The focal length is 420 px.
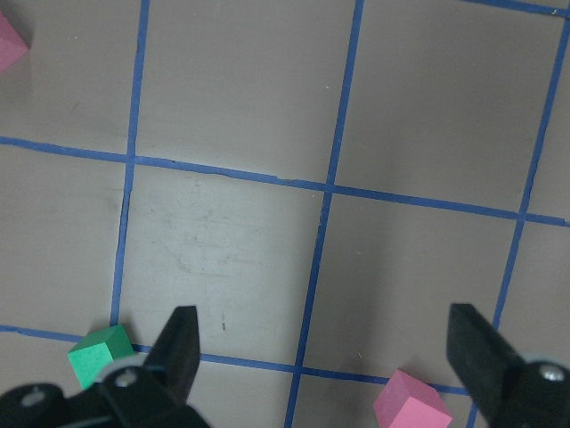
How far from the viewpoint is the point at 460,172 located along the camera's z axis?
500mm

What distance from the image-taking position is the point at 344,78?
482 mm

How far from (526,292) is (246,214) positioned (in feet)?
1.20

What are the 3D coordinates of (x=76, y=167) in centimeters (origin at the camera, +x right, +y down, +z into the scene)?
(-25.7, -5.4, 49.5)

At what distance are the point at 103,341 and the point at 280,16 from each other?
42.4 cm

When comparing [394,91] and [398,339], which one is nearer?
[394,91]

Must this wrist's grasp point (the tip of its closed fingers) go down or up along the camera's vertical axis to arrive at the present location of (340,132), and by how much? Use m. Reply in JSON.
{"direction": "up", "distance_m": 0.133}

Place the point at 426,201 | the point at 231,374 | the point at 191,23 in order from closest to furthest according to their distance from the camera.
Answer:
the point at 191,23
the point at 426,201
the point at 231,374

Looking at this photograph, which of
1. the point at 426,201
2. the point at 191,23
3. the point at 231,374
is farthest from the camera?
the point at 231,374

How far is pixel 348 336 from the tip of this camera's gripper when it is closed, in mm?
395

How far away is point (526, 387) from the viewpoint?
0.09m

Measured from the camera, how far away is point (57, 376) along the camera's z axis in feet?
1.76

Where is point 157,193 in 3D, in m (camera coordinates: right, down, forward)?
(-0.162, -0.023, 0.501)

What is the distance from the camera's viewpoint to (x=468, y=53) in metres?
0.48

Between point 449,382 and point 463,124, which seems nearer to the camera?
point 463,124

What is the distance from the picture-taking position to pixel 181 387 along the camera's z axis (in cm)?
12.0

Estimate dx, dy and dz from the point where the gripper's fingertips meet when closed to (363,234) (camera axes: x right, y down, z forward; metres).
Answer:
(0.076, -0.012, 0.351)

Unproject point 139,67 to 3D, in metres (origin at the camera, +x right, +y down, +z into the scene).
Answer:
(-0.176, -0.167, 0.478)

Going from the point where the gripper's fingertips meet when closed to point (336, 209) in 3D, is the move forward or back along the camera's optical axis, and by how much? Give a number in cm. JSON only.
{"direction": "forward", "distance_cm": 34.6}

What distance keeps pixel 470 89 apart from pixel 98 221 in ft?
1.54

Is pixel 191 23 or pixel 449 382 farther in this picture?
pixel 449 382

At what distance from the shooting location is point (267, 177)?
49.9 cm

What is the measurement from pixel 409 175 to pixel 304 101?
0.502ft

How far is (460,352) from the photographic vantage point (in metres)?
0.13

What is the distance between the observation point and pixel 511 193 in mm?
505

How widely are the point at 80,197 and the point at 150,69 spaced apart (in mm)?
174

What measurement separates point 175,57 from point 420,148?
30.5 cm
